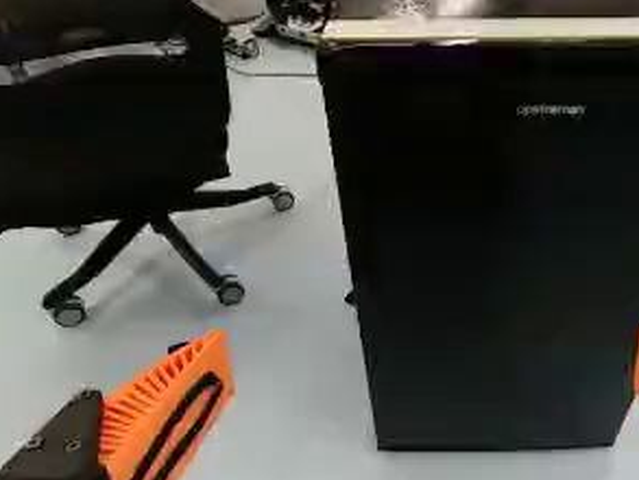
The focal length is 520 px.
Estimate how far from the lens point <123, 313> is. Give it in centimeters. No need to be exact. 139 centimetres
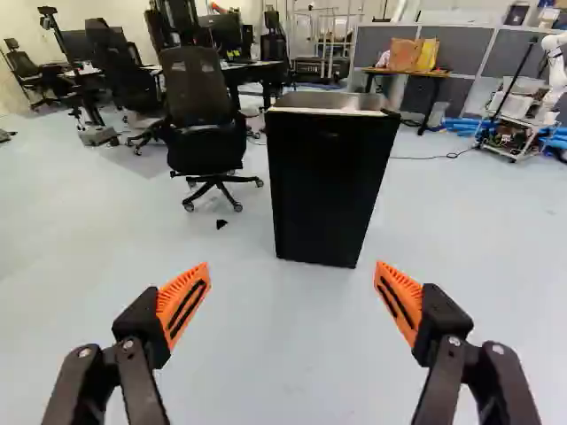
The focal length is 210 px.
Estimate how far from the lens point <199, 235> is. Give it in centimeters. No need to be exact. 139 centimetres
